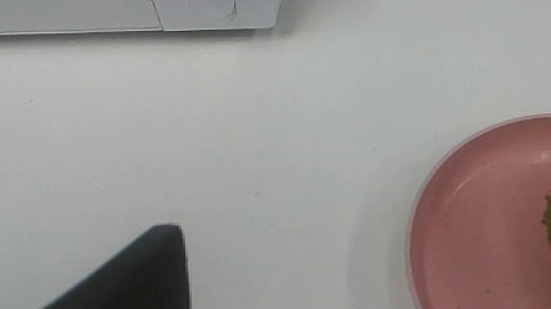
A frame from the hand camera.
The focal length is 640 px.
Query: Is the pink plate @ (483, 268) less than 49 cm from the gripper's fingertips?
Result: Yes.
